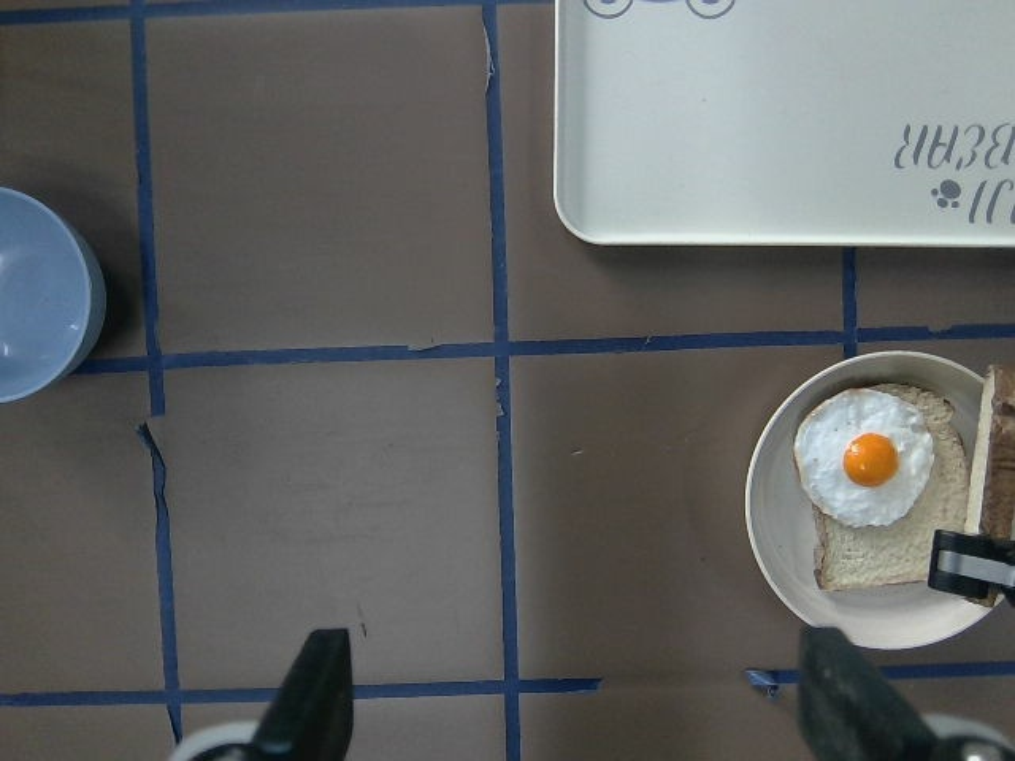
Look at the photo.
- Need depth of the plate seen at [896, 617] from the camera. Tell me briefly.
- The plate seen at [896, 617] is at a depth of 50 centimetres.
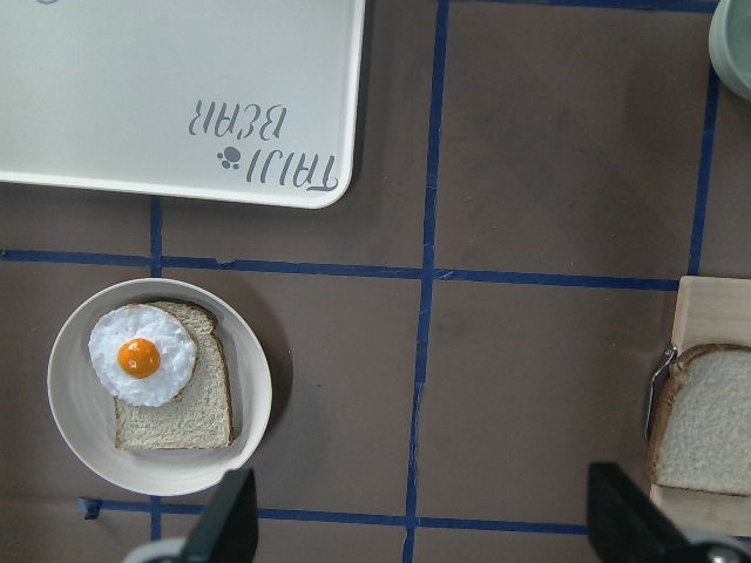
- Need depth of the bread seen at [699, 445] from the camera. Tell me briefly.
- The bread seen at [699, 445] is at a depth of 47 centimetres.
